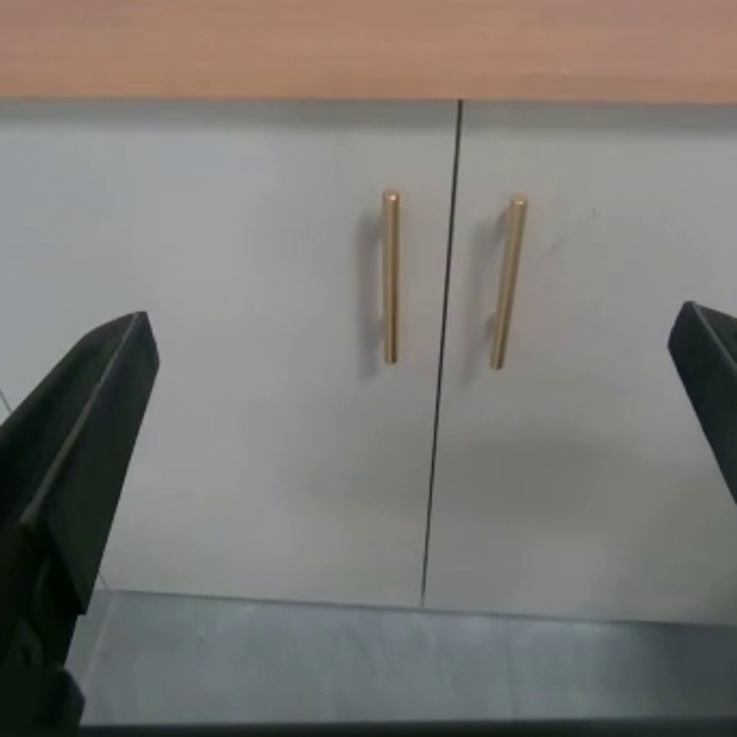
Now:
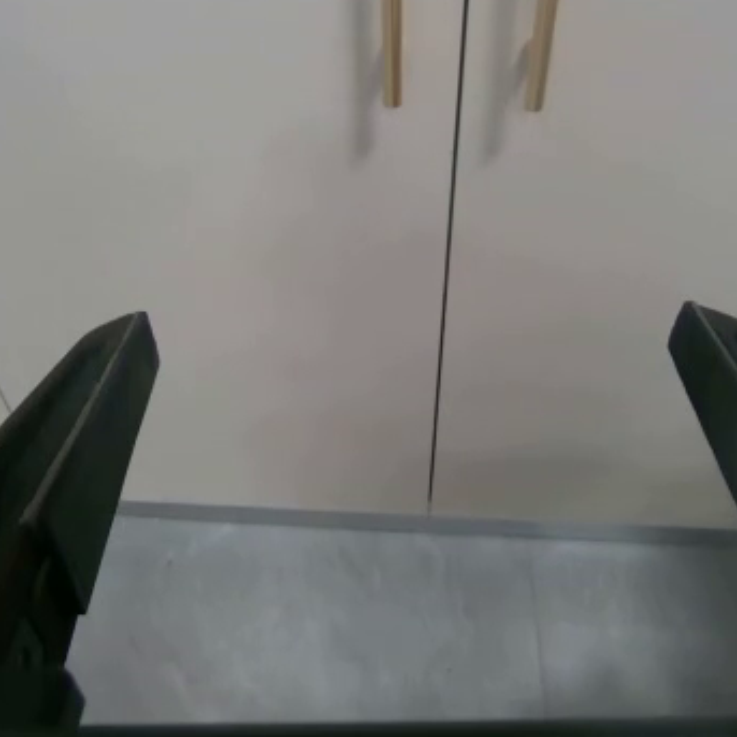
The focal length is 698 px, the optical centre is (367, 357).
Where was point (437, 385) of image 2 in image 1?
[427, 521]
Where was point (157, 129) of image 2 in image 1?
[209, 359]
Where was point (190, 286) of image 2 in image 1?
[229, 454]
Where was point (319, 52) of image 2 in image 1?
[335, 319]
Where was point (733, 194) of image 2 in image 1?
[656, 407]
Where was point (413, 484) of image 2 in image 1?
[408, 586]
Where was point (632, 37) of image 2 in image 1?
[571, 316]
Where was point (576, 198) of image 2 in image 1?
[534, 407]
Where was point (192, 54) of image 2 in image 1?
[238, 318]
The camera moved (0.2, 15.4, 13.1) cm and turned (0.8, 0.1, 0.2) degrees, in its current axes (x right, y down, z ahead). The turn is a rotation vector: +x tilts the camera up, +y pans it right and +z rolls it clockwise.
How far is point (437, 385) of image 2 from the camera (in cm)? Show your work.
Same point in image 1: (427, 521)
Lens distortion: small
Without the rotation = (427, 521) rotated by (-0.8, -0.1, -0.2) degrees = (427, 531)
Disparity in y = 531 - 385 = 146 px
Pixels from centre = 531 - 357 = 174 px
Depth = (focal length * move down - pixels from centre * move ahead) / disparity = (698 * 15.4 - 174 * 13.1) / 146 = (10749.2 - 2279.4) / 146 = 8469.8 / 146 = 58.0 cm
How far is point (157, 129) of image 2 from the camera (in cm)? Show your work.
Same point in image 1: (209, 359)
Lens distortion: small
Without the rotation = (209, 359) rotated by (-0.8, -0.1, -0.2) degrees = (208, 369)
Disparity in y = 369 - 129 = 240 px
Pixels from centre = 369 - 357 = 12 px
Depth = (focal length * move down - pixels from centre * move ahead) / disparity = (698 * 15.4 - 12 * 13.1) / 240 = (10749.2 - 157.2) / 240 = 10592 / 240 = 44.1 cm
